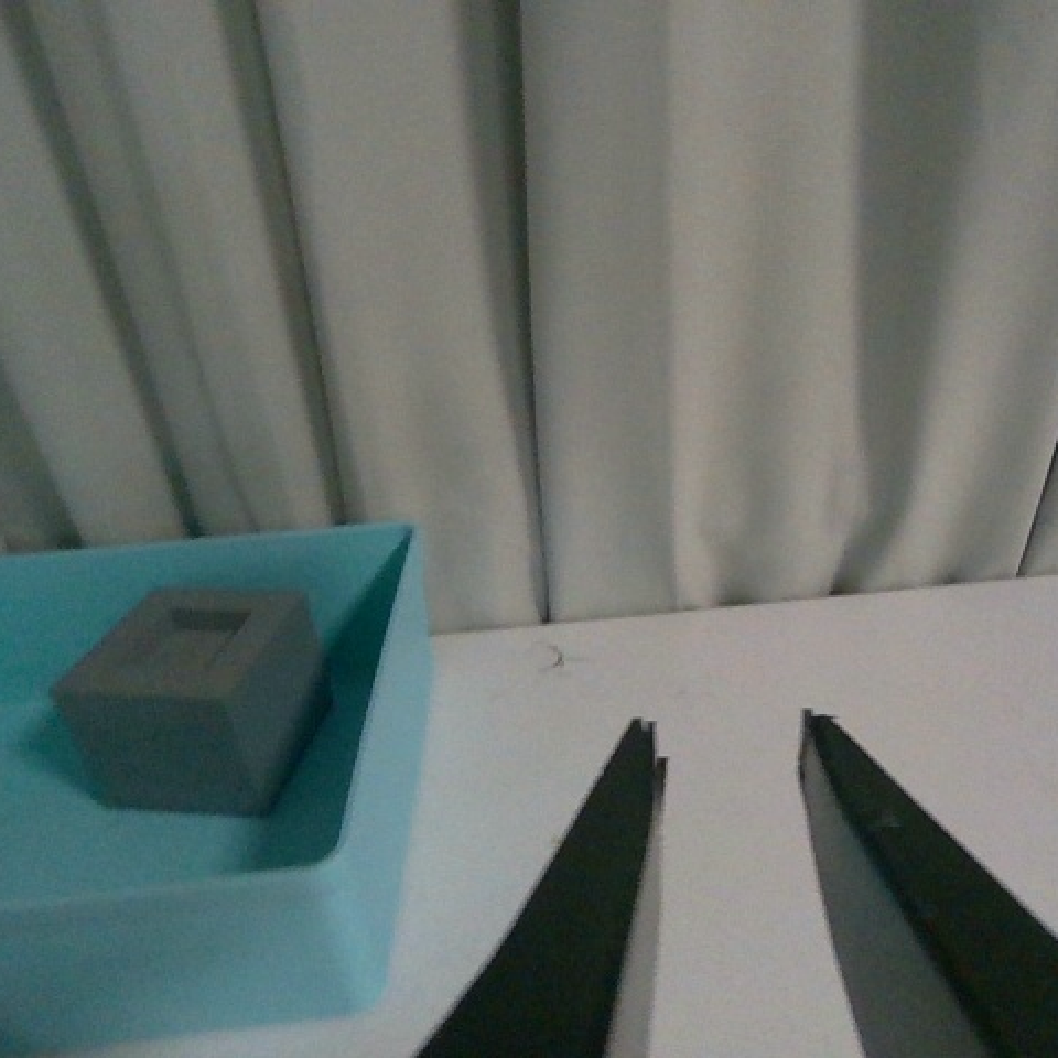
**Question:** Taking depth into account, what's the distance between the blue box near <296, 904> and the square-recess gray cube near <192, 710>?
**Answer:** Approx. 5.6 inches

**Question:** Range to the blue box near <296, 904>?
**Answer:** Approx. 12.2 inches

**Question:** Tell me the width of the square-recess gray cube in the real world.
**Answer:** Approx. 5.4 inches

